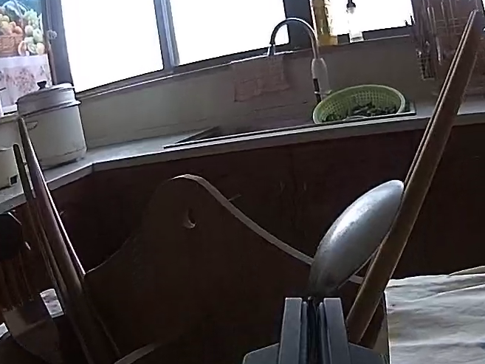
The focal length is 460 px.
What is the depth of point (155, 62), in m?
2.10
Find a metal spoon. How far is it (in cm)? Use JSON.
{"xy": [359, 231], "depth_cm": 12.3}
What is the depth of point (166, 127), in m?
1.97
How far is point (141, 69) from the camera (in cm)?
213.0
